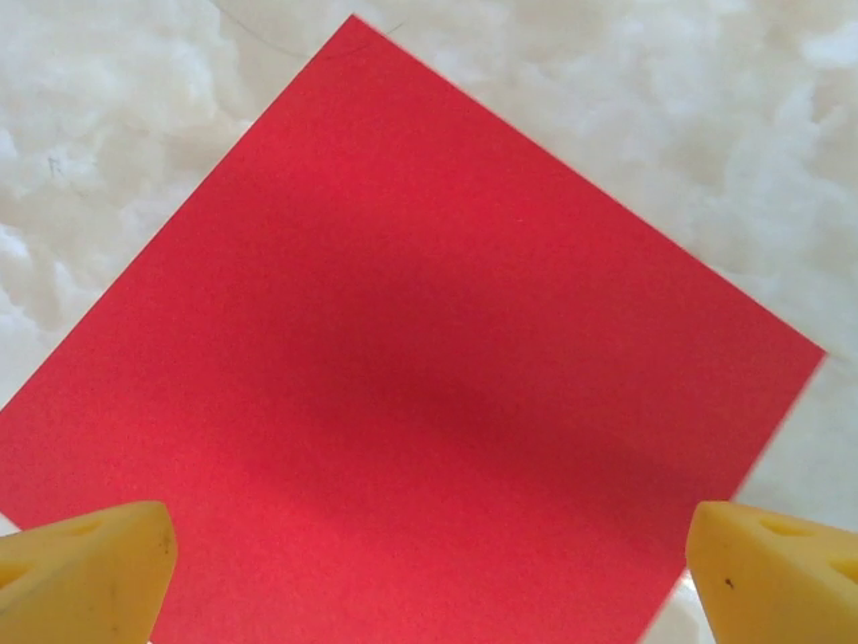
Fingertips to the red paper @ (431, 399): how far? No need to be exact. Write numbers in words. Answer: Seven centimetres.
